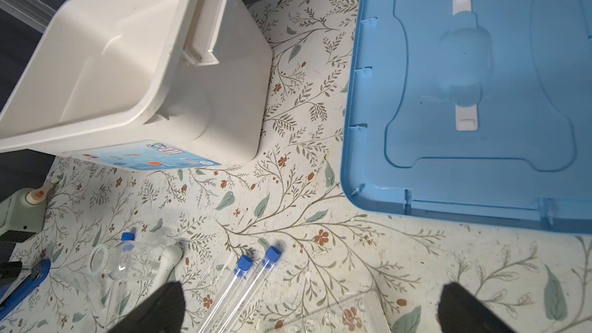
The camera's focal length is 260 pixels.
Prompt: Which half, bottom or top, does the blue sticker @ (152, 155) occupy after the frame is given a three-quarter turn anticlockwise?
Response: top

Prompt: Which direction, right or left, would the blue sticker @ (152, 155) travel in this view if relocated farther from the gripper on the same side?
Response: left

